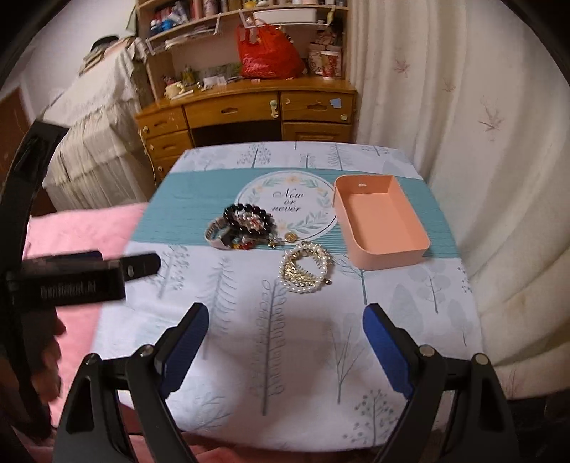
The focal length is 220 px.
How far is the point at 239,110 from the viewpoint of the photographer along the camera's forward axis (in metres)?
0.877

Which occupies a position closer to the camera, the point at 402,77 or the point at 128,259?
the point at 128,259

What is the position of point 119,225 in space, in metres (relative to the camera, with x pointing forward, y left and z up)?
(0.587, 0.568, 0.067)

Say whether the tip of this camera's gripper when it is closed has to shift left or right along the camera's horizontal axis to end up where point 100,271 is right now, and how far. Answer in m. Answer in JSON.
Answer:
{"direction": "left", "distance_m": 0.109}

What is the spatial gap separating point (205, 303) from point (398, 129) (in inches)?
27.85

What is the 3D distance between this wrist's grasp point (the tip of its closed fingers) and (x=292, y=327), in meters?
0.158

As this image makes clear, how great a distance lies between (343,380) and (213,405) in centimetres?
16.6

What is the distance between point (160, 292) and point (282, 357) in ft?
0.710

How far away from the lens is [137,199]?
121.0 centimetres

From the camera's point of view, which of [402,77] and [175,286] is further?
[402,77]

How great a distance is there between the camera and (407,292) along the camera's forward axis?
0.940ft

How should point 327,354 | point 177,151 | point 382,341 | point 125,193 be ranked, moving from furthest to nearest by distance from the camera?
point 125,193 > point 177,151 > point 327,354 > point 382,341

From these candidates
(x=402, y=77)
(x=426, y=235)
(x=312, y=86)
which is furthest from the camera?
(x=312, y=86)

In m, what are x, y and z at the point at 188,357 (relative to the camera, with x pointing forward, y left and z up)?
(0.085, 0.045, -0.053)

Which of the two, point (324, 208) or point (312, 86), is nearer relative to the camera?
point (324, 208)

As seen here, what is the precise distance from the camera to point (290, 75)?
0.877m

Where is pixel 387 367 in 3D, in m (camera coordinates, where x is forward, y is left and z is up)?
(0.082, -0.047, -0.057)

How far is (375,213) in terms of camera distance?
0.380 m

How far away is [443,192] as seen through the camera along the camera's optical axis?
369mm

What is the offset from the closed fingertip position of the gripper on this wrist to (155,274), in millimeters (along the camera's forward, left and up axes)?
(17, 101, 14)

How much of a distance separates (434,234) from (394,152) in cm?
29.9

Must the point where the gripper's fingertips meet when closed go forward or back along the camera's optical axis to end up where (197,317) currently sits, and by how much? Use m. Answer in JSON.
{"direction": "back", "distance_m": 0.027}

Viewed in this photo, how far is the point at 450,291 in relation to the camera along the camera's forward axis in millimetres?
277

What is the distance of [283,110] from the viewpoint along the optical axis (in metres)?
0.869

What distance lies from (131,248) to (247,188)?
0.904ft

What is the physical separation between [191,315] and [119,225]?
72.0 cm

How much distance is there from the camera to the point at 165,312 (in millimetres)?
286
